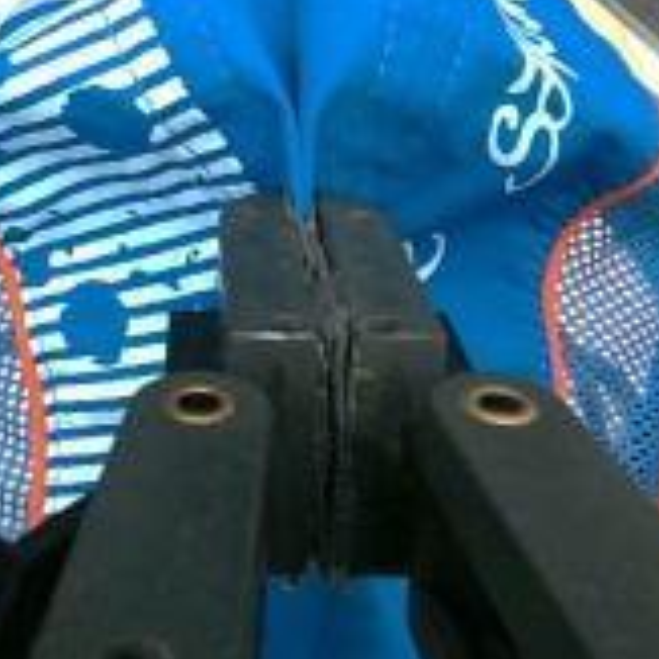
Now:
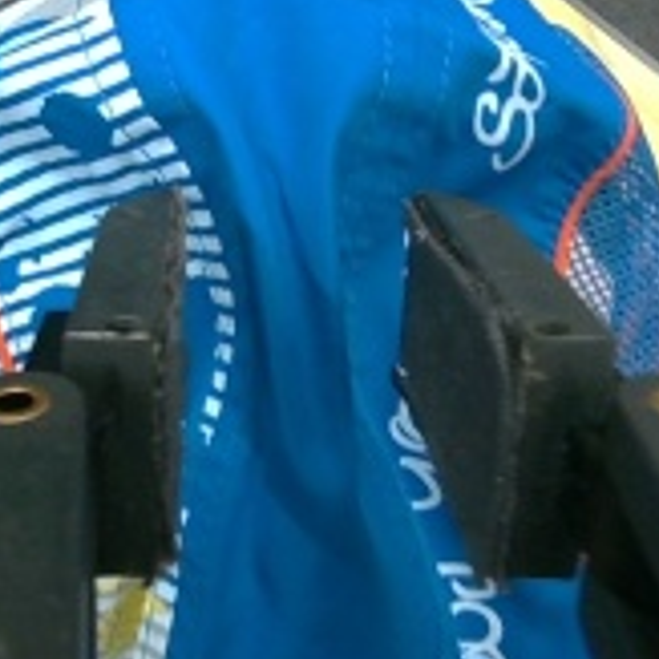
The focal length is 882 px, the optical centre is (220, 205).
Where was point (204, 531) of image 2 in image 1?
hidden
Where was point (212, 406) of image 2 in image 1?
hidden
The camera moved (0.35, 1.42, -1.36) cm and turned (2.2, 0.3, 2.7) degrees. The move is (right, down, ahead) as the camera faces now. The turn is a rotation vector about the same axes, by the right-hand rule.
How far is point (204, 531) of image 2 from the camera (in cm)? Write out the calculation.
Match in image 1: hidden, so can't triangulate
Depth by eye ≈ 12.5 cm
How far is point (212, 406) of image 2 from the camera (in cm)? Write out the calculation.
Match in image 1: hidden, so can't triangulate
Depth by eye ≈ 12.6 cm
